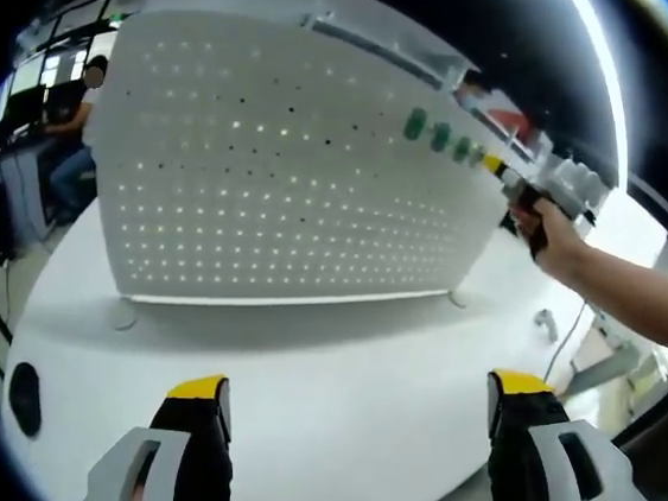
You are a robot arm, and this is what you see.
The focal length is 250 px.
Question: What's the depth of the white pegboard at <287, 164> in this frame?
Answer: 11 in.

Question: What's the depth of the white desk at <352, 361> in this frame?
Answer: 14 in.

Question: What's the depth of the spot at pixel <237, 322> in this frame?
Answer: 13 in.

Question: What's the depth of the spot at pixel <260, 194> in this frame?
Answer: 11 in.

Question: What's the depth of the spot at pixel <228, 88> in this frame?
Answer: 8 in.

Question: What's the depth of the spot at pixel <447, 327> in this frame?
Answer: 19 in.

